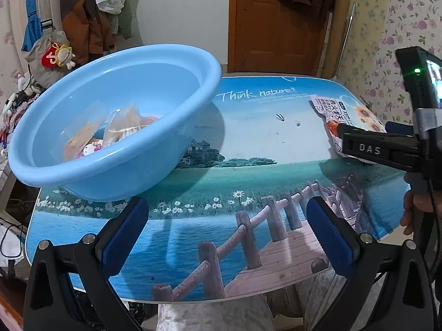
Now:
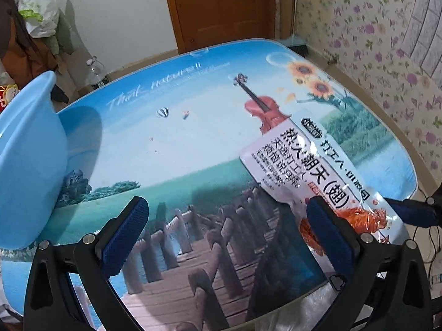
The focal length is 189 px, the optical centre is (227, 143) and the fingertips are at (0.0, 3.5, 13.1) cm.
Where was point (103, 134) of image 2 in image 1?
[224, 118]
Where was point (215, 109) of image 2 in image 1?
[317, 125]
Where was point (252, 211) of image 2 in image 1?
[349, 189]
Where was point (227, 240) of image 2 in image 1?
[339, 202]
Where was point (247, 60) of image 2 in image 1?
[327, 96]
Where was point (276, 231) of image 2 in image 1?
[362, 201]
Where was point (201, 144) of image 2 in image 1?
[314, 145]
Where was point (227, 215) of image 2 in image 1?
[337, 188]
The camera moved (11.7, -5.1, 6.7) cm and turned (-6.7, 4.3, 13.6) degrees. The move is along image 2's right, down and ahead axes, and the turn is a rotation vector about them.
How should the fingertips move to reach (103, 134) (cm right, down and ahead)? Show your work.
Match in image 1: (224, 118)
Lens distortion: too large to triangulate
Depth by eye ~ 19.7 cm
Right of the camera ~ -15.2 cm
Down from the camera ~ -1.1 cm
Offset = (right, down, depth) - fingertips = (-15.2, -1.1, 19.7) - (0.0, 3.5, 13.1) = (-15.2, -4.6, 6.6) cm
If I closed now, would that point be between the fingertips? no
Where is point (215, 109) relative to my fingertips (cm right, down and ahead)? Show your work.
Match in image 1: (317, 125)
Lens distortion: too large to triangulate
Depth by eye ~ 20.3 cm
Right of the camera = (x - centre x) * depth / focal length = (215 - 227) * 20.3 / 189 = -1.3 cm
Down from the camera = (y - centre y) * depth / focal length = (109 - 143) * 20.3 / 189 = -3.7 cm
Offset = (right, down, depth) - fingertips = (-1.3, -3.7, 20.3) - (0.0, 3.5, 13.1) = (-1.3, -7.2, 7.2) cm
If I closed now, would that point be between the fingertips? no
